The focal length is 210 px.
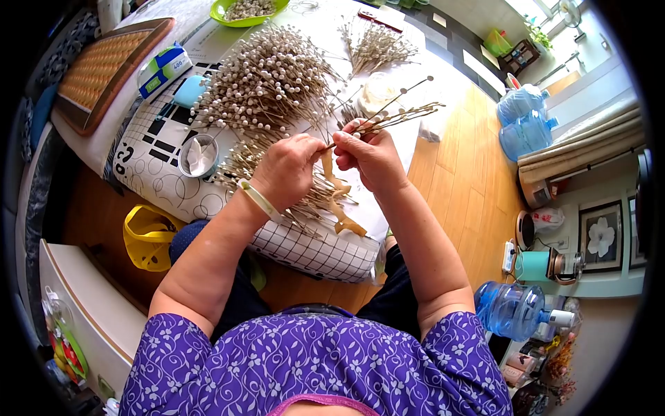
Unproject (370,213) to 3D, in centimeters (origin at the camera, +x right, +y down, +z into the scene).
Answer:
(8.0, 1.6, 39.8)

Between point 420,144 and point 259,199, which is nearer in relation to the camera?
point 259,199

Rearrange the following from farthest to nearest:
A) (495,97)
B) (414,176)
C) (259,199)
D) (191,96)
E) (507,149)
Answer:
1. (495,97)
2. (507,149)
3. (414,176)
4. (191,96)
5. (259,199)

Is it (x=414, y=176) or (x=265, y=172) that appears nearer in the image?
(x=265, y=172)

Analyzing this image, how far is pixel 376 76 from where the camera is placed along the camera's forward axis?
0.378 meters

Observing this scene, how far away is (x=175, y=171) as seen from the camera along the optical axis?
335 mm

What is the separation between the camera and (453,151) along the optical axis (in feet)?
3.122

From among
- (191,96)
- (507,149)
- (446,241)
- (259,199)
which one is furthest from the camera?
(507,149)

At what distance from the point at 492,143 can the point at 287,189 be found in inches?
56.77

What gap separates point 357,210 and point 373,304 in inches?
7.87

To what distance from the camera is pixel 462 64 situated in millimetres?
1206

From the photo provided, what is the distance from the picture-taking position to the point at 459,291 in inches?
9.78

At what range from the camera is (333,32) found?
455 mm

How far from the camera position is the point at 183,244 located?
26.5cm

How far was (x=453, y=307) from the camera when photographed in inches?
9.10

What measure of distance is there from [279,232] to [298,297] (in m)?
0.452

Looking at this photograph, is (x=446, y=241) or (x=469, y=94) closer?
(x=446, y=241)

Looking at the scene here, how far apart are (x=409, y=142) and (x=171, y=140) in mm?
522

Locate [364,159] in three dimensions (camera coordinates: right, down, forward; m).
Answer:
(0.045, -0.056, 0.257)

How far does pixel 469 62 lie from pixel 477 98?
21.06 inches

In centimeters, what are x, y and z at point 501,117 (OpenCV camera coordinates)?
(127.0, -64.0, 107.3)

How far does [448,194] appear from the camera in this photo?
2.938 ft

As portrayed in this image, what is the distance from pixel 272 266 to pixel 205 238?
1.692 feet
